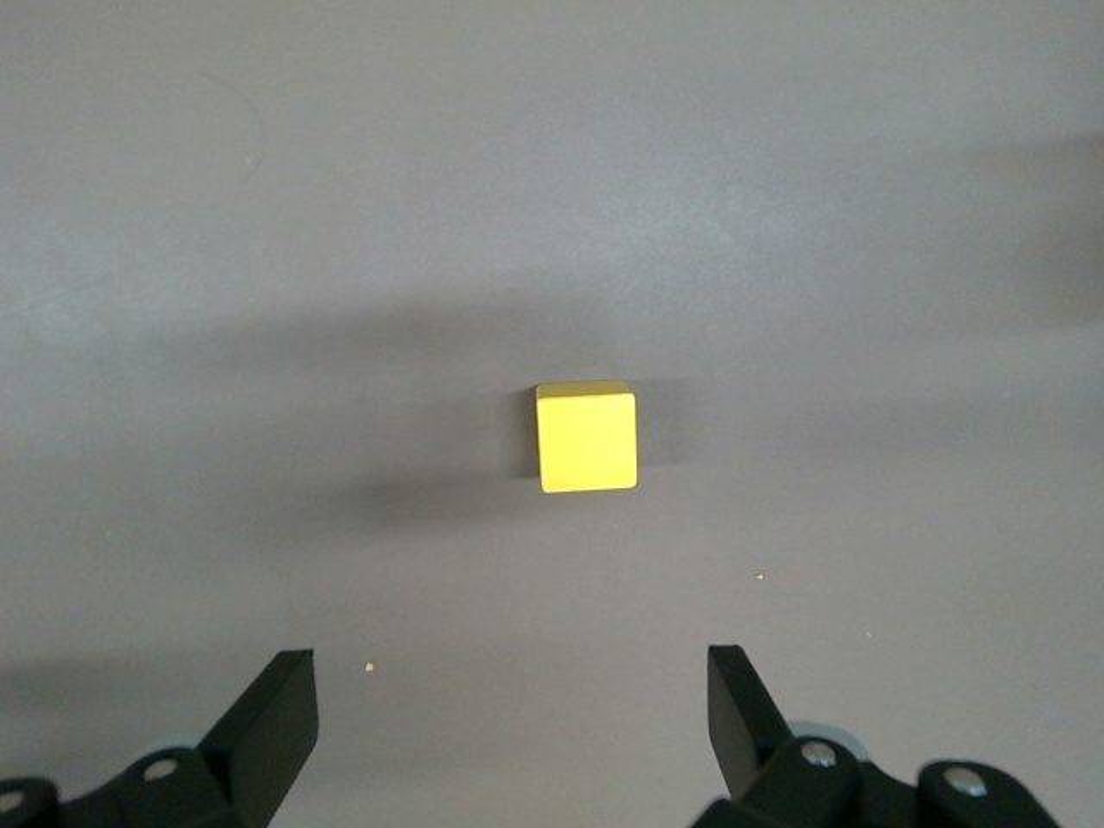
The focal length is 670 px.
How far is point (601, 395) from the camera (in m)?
0.337
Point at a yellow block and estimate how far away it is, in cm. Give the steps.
Pixel: (583, 418)
Endpoints: (538, 439), (634, 433)
Span in the image = sqrt((634 - 538)^2 + (439 - 433)^2) = 96 px
True span ≈ 4.9 cm
Depth = focal length * true span / span in the image = 670 * 4.9 / 96 = 34.2 cm
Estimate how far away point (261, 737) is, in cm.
12.1
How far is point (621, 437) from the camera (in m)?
0.339
